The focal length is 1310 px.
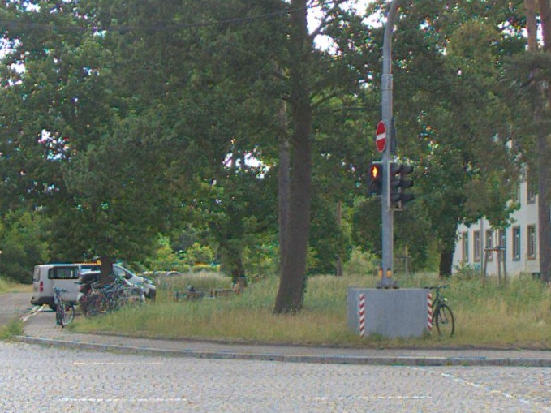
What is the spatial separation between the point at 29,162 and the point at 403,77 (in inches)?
765

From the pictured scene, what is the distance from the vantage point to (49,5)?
4539 cm

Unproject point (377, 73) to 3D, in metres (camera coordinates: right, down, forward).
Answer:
(2.20, -2.74, 28.79)

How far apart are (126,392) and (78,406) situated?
1714 mm

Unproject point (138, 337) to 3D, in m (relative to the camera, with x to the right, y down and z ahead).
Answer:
(-3.03, 2.77, 28.80)

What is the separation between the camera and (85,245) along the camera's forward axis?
45.0 m

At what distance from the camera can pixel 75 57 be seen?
1690 inches

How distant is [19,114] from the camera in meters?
42.4

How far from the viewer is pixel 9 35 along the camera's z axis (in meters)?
45.0

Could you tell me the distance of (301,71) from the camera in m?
34.1

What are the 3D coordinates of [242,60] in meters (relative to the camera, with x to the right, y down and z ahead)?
(-0.76, -3.10, 29.43)

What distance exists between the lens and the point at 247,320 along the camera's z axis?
31227 mm

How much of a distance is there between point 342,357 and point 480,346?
9.25ft

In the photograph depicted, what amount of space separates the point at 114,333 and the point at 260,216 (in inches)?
1557

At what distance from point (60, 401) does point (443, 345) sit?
36.9 feet

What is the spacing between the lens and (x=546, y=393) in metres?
16.7

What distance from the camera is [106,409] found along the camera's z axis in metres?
14.5

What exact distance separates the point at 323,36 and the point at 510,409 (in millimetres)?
18489
